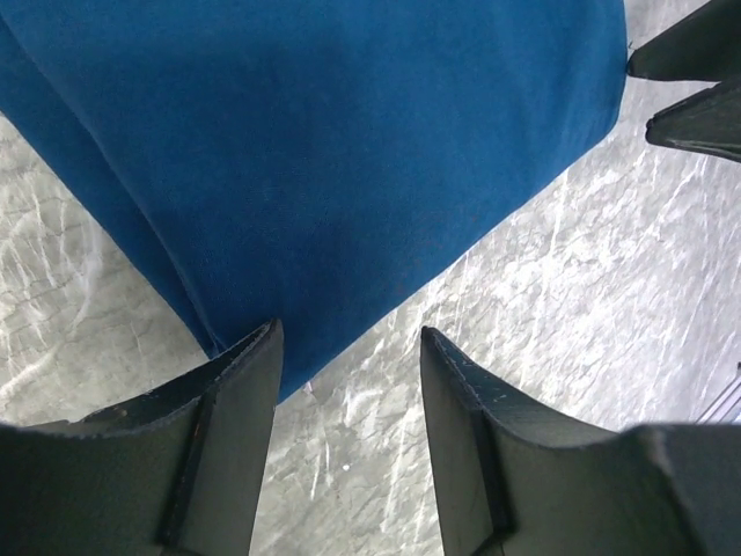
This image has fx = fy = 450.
How much left-right adjustment before the fingers are lined up with the blue cloth at 290,159, in centimeters?
The TCP must translate sideways to align with the blue cloth at 290,159, by 2 centimeters left.
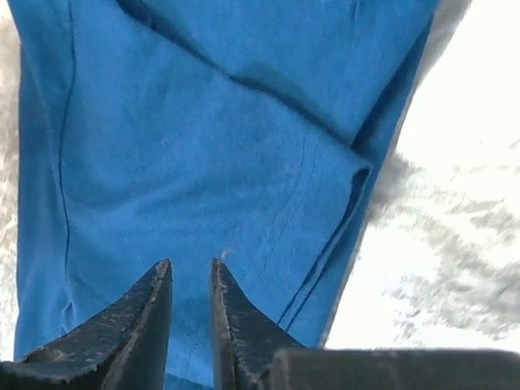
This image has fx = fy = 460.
How much left-right adjustment before the fingers are lined up with the blue cloth at 215,83, in centimeters?
The TCP must translate sideways to align with the blue cloth at 215,83, by 1 centimeter right.
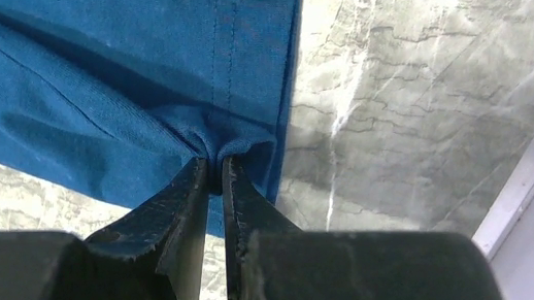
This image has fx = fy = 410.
How much left-right adjustment before the fingers are lined up with the blue cloth at 94,21, in centimeters?
The TCP must translate sideways to align with the blue cloth at 94,21, by 5 centimeters left.
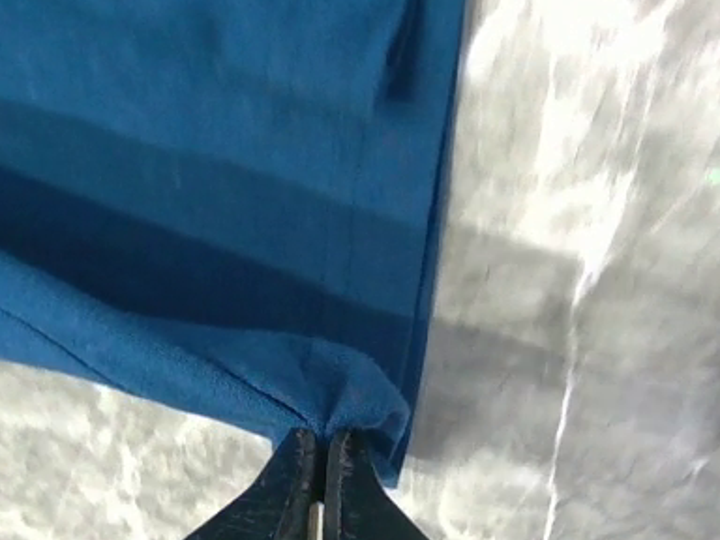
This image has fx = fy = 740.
How much left-right adjustment before the fingers are lined up with the blue cloth at 122,147, in centimeters?
The TCP must translate sideways to align with the blue cloth at 122,147, by 6 centimeters left.
